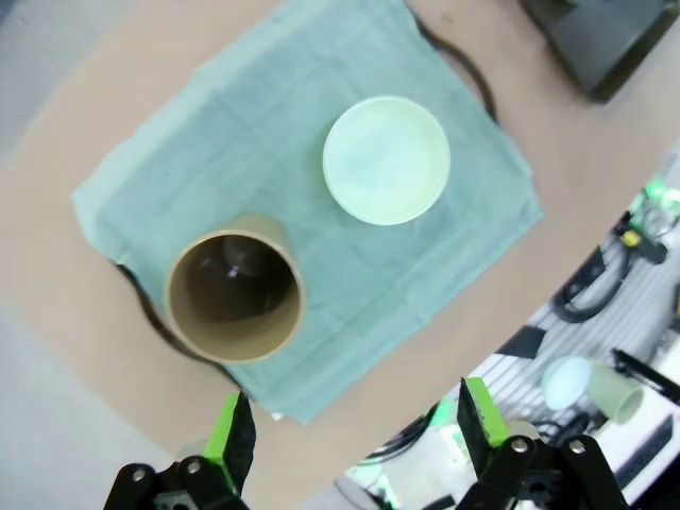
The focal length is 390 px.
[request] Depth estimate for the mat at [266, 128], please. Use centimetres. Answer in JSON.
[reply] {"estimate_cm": 35.4}
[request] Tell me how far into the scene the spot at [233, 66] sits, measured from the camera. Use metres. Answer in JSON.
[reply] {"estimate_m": 0.322}
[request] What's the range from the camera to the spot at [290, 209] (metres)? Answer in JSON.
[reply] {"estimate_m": 0.377}
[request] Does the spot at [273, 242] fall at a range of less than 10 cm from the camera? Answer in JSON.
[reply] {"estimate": false}
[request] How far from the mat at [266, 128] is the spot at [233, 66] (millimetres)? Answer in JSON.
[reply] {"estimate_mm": 69}
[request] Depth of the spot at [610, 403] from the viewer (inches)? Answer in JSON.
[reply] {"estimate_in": 22.1}
